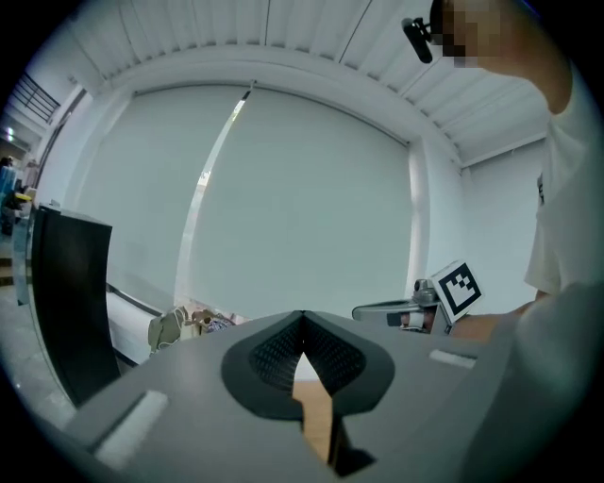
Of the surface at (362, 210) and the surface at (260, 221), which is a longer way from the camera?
The surface at (362, 210)
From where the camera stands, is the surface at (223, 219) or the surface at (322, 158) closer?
The surface at (223, 219)
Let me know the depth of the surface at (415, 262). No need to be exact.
1036 millimetres
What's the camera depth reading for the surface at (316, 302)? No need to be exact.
959 millimetres
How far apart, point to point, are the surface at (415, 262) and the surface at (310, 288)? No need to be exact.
939 millimetres
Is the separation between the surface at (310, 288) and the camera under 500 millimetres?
No
